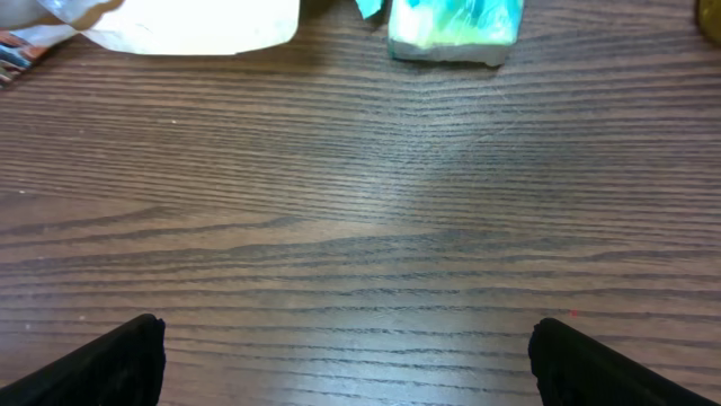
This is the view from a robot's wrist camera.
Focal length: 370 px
Compare the depth of the teal packet at 456,23 and the surface at 395,340. Which is farther?
The more distant is the surface at 395,340.
I want to know how far the surface at 542,18 is from the teal packet at 456,23.
The distance is about 0.046 meters.
From the camera, how far is the surface at 339,307?
Approximately 0.184 meters.
which one is more distant the surface at 241,320 or the surface at 427,81
The surface at 241,320 is farther.
The surface at 294,234 is how far from the camera?
About 0.186 meters.
What's the camera's distance to the surface at 202,61?
Looks like 0.190 meters.
Distance of the surface at 542,18 from the lens?
Looks like 0.158 meters.
